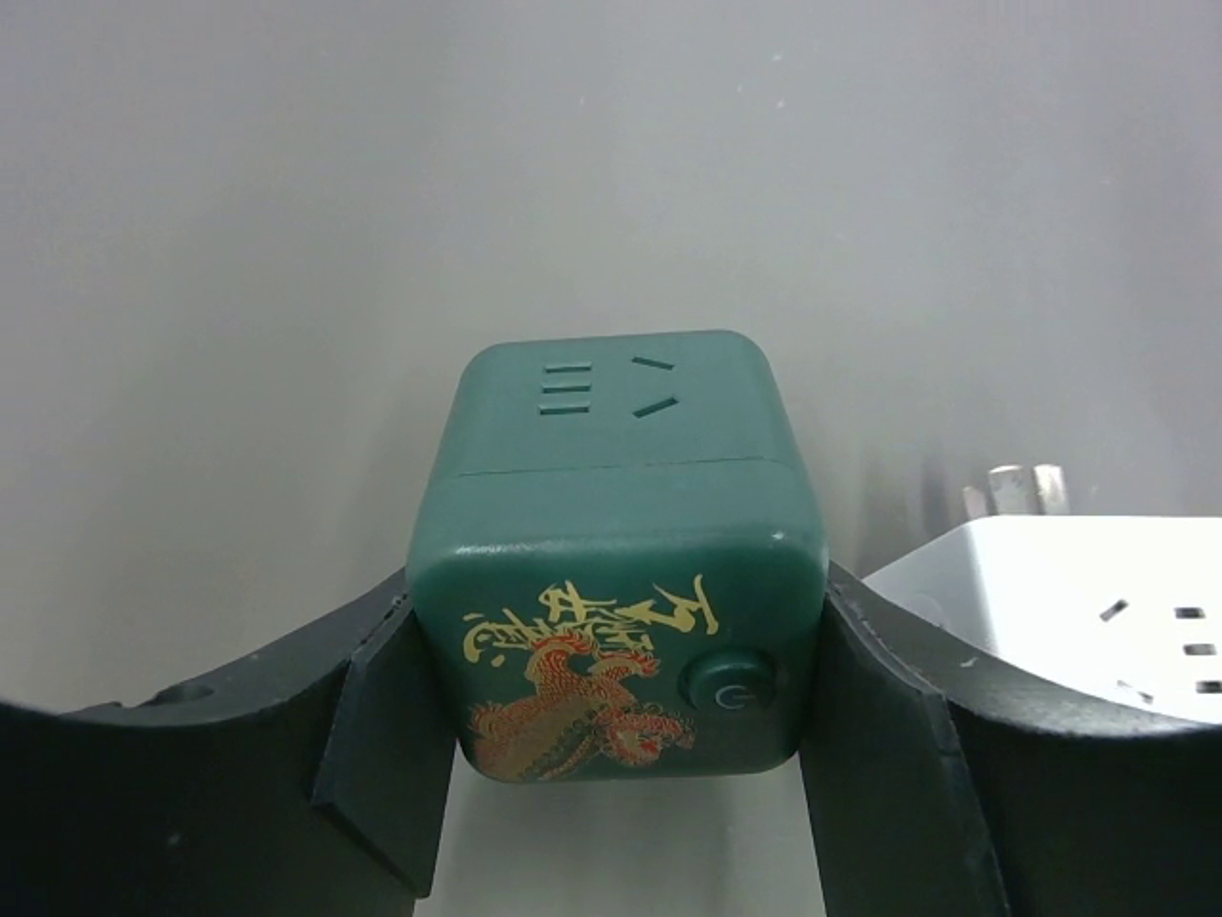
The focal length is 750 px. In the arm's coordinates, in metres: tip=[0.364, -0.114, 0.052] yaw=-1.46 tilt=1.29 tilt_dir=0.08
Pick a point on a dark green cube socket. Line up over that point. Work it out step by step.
Dark green cube socket: at (623, 554)
Going straight down, the gripper lands at: (625, 555)
Gap right in the image: about -0.006 m
Gap up in the image: about -0.015 m
Image right, in the arm's axes = (cos(yaw), sin(yaw)) = (cos(-1.46), sin(-1.46)) = (0.111, -0.994)
Image up, in the arm's axes = (-sin(yaw), cos(yaw)) = (0.994, 0.111)
Move = gap right * image right + gap up * image up = -0.006 * (0.111, -0.994) + (-0.015) * (0.994, 0.111) = (-0.016, 0.004) m
Goal = tip + move = (0.364, -0.114) + (-0.016, 0.004) = (0.348, -0.110) m
Length of the move = sqrt((-0.016)^2 + 0.004^2) = 0.016 m
Lined up before the move (within 0.02 m)? 0.016 < 0.02, so yes
